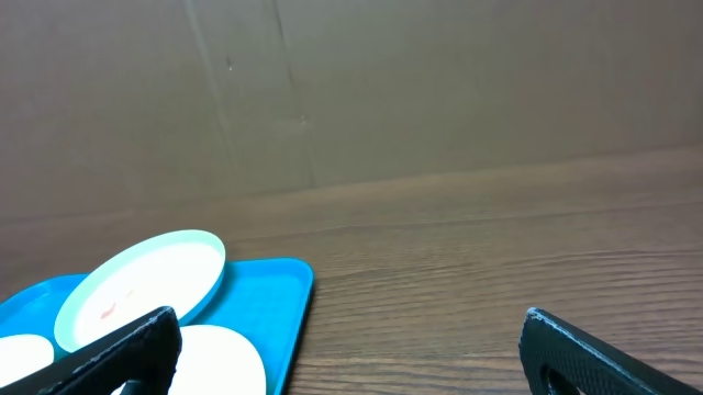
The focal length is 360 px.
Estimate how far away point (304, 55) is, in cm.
56.2
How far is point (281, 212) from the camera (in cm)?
59.3
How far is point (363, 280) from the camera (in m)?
0.398
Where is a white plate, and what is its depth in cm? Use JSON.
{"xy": [220, 360], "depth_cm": 31.2}
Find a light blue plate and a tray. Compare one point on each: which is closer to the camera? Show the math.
Light blue plate: at (137, 288), depth ~ 44.0 cm
Tray: at (280, 302), depth ~ 38.5 cm
Depths: 38.5 < 44.0
Answer: tray
